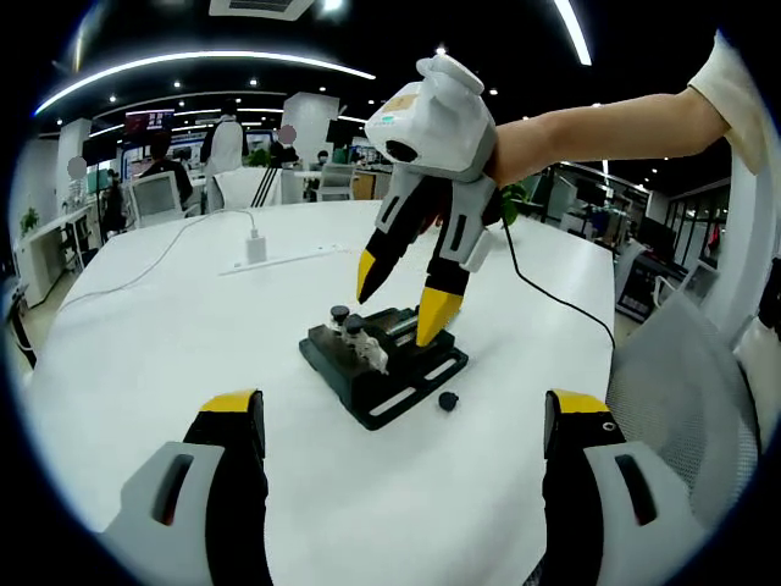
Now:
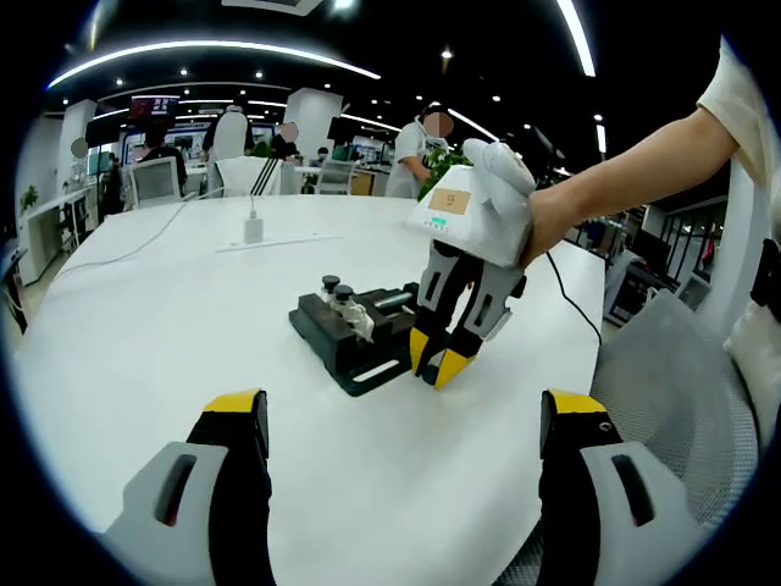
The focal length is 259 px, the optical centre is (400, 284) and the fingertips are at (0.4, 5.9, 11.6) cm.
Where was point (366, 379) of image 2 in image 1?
[383, 411]
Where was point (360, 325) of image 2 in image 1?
[374, 358]
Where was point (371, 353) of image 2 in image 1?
[387, 385]
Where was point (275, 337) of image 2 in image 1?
[285, 367]
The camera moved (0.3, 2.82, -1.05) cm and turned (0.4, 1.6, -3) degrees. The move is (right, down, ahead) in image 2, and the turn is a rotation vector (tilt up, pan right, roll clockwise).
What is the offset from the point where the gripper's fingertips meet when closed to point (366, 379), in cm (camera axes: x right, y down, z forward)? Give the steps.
Same point in image 1: (383, 411)
Lens distortion: too large to triangulate
Depth ≈ 22.5 cm
Right of the camera ≈ -3.1 cm
Down from the camera ≈ 8.7 cm
From the fingertips = (right, down, depth) − fingertips = (-3.1, 8.7, 22.5) − (0.4, 5.9, 11.6) = (-3.5, 2.8, 10.9) cm
Between the fingers? no
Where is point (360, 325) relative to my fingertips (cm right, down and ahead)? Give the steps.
Same point in image 1: (374, 358)
Lens distortion: small
With the camera's turn undone = (374, 358) rotated by (-0.4, -1.6, 3) degrees = (363, 359)
Parallax in y = 359 − 325 = 34 px
Pixels from centre = 359 − 284 = 75 px
Depth = (focal length × move down − pixels from centre × move ahead) ÷ parallax = (259 × 2.82 − 75 × (-1.05)) ÷ 34 = (730.38 − (-78.75)) ÷ 34 = 809.13 ÷ 34 = 23.8 cm
Right of the camera = (x − centre x) × depth ÷ focal length = (360 − 400) × 23.8 ÷ 259 = -3.7 cm
Down from the camera = (y − centre y) × depth ÷ focal length = (325 − 284) × 23.8 ÷ 259 = 3.8 cm
From the fingertips = (right, down, depth) − fingertips = (-3.7, 3.8, 23.8) − (0.4, 5.9, 11.6) = (-4.1, -2.1, 12.2) cm
Between the fingers? no
